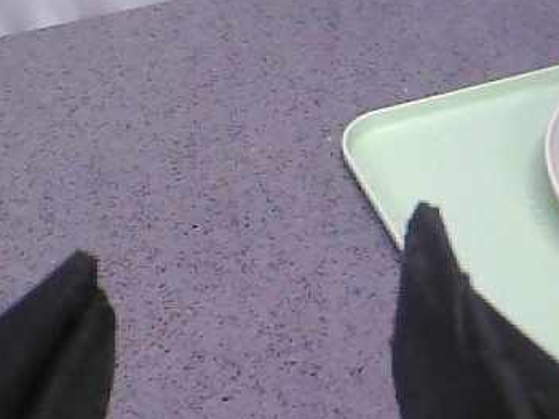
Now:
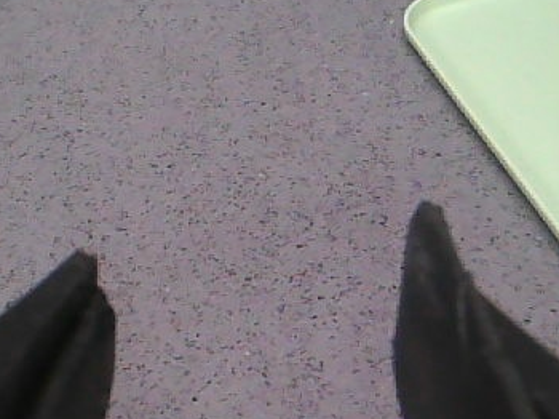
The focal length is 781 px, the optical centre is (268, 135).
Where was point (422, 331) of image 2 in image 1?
on the gripper
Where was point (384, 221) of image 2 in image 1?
[314, 374]
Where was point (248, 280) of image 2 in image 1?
out of view
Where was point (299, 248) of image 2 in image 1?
[224, 404]
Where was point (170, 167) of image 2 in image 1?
hidden
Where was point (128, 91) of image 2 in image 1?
[52, 205]
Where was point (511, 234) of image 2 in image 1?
hidden
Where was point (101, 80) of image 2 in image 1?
[23, 190]
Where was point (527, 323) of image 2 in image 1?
out of view
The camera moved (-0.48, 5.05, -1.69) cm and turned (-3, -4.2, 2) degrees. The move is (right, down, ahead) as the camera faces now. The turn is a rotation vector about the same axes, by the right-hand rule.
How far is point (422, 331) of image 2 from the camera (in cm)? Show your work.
Same point in image 1: it moves with the camera, so can't triangulate
Depth by eye: about 10.9 cm
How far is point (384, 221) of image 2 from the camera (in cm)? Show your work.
Same point in image 1: (314, 374)
Lens distortion: small
With the camera's turn undone = (314, 374) rotated by (3, 4.2, -2) degrees = (378, 329)
Parallax in y = 329 - 221 = 108 px
Pixels from centre = 329 - 135 = 194 px
Depth = (focal length * move down - pixels from centre * move ahead) / parallax = (781 * 5.05 - 194 * (-1.69)) / 108 = (3944.05 - (-327.86)) / 108 = 4271.91 / 108 = 39.6 cm
